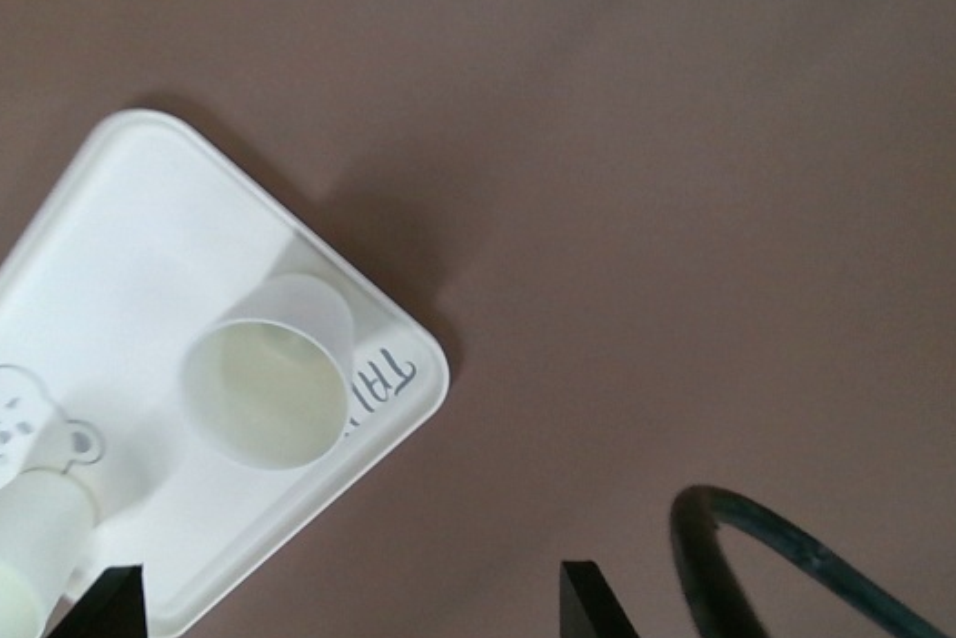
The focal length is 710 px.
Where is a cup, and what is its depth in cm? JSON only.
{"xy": [268, 369], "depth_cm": 39.5}
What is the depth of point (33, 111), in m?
0.353
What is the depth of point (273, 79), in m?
0.337
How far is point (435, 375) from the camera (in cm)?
39.0
